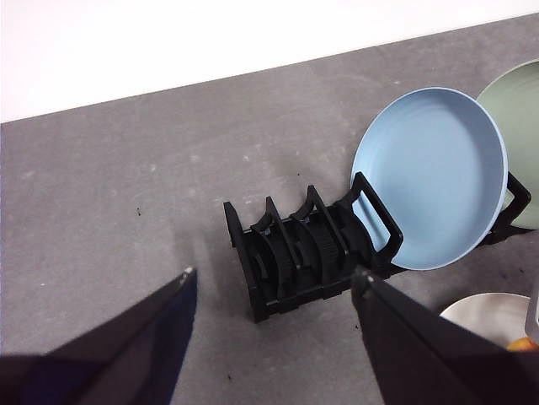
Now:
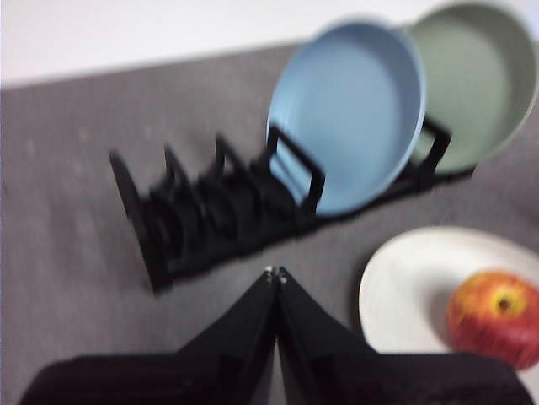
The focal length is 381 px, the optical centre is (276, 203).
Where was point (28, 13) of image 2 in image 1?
[145, 38]
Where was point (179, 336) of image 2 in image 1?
[275, 362]
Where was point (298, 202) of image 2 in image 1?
[376, 248]
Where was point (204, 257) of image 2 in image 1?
[295, 298]
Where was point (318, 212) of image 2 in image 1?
[393, 262]
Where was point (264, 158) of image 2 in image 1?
[348, 198]
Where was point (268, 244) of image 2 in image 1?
[347, 287]
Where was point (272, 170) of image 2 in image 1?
[354, 210]
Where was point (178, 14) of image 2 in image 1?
[273, 28]
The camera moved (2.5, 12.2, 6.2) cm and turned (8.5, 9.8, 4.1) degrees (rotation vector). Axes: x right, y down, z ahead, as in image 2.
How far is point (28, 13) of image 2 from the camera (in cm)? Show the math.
Match in image 1: (145, 38)
Lens distortion: small
With the camera's turn undone = (145, 38) rotated by (-8.5, -9.8, -4.1) degrees = (66, 104)
Disparity in y = 104 - 13 = 91 px
Pixels from centre = 104 - 203 = -99 px
Depth = (focal length · move down - pixels from centre · move ahead) / disparity = (381 · 12.2 - (-99) · 6.2) / 91 = (4648.2 - (-613.8)) / 91 = 5262 / 91 = 57.8 cm
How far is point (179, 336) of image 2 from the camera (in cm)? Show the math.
Match in image 1: (275, 362)
Lens distortion: small
With the camera's turn undone = (275, 362) rotated by (-8.5, -9.8, -4.1) degrees = (221, 438)
Disparity in y = 438 - 336 = 102 px
Pixels from centre = 438 - 203 = 235 px
Depth = (focal length · move down - pixels from centre · move ahead) / disparity = (381 · 12.2 - 235 · 6.2) / 102 = (4648.2 - 1457) / 102 = 3191.2 / 102 = 31.3 cm
